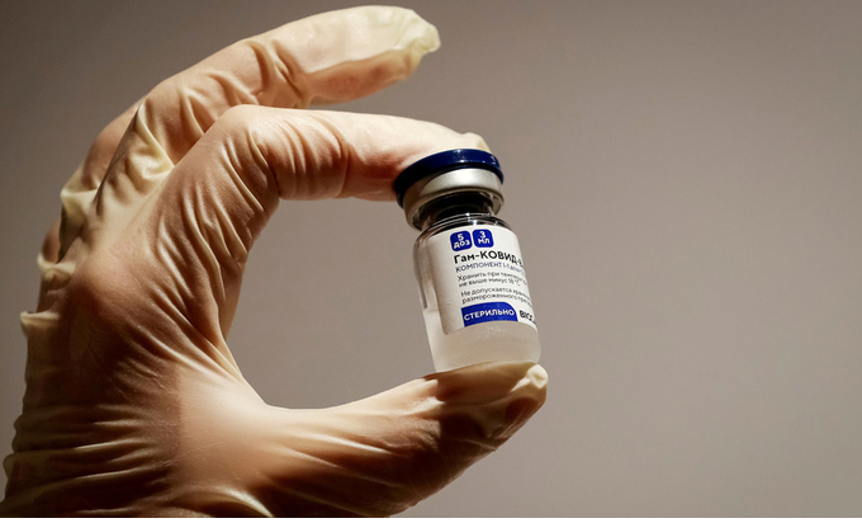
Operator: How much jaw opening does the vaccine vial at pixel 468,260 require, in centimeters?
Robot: I'd put it at 2 centimeters.
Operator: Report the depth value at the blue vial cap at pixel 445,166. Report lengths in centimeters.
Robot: Around 17 centimeters.
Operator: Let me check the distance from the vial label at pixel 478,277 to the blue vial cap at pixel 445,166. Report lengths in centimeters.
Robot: Roughly 3 centimeters in a straight line.
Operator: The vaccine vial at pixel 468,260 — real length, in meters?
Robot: Estimated 0.04 meters.
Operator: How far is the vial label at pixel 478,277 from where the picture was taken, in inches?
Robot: Its depth is about 6 inches.
